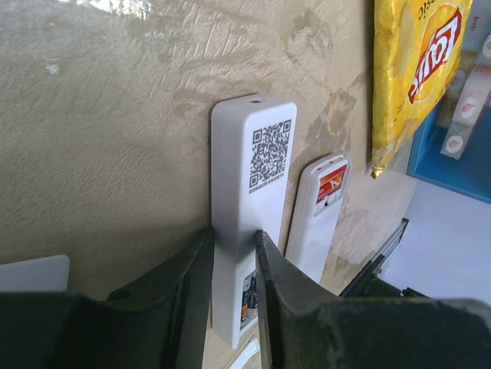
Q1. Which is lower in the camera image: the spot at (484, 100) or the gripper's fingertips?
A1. The gripper's fingertips are lower in the camera image.

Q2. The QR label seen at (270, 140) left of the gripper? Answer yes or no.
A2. No

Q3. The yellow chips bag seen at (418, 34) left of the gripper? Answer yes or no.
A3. No

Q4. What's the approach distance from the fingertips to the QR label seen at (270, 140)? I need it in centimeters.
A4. 1.7 cm from the fingertips.

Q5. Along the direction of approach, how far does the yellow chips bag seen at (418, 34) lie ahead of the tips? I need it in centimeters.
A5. About 16.5 cm.

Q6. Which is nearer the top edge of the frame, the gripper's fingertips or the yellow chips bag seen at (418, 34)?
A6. The yellow chips bag seen at (418, 34) is nearer the top of the frame than the gripper's fingertips.

